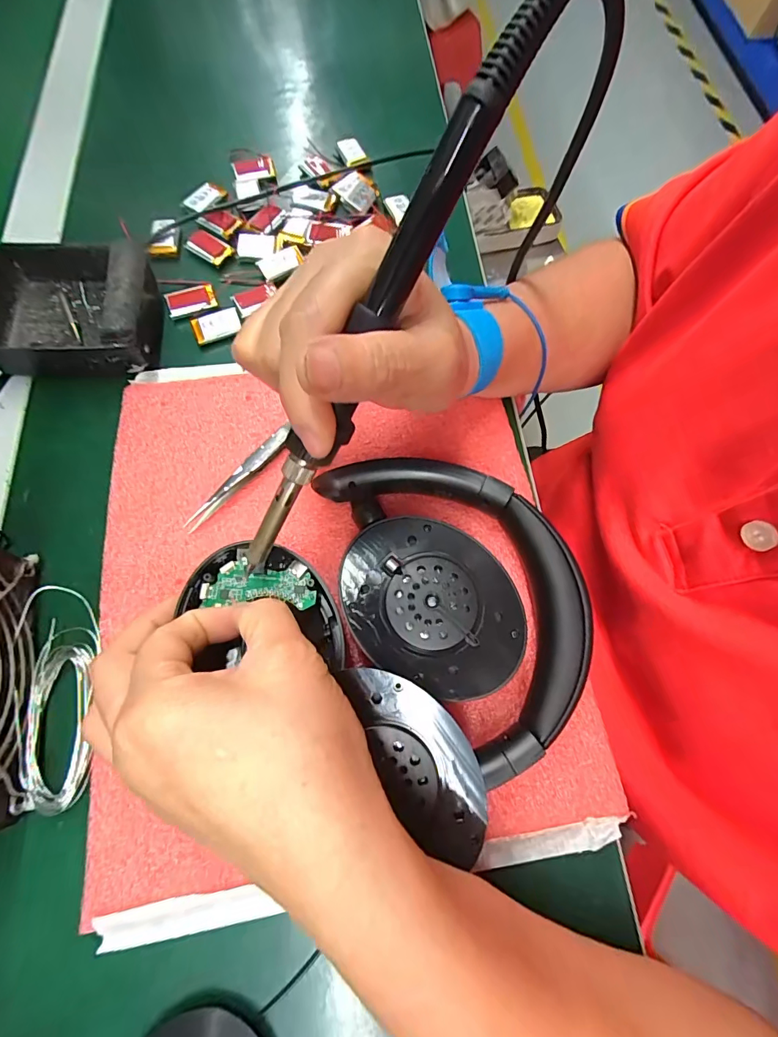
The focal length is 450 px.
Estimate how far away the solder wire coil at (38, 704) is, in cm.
20.8
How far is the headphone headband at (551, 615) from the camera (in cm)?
22.2
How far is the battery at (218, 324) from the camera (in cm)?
29.0
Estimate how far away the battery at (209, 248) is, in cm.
31.5
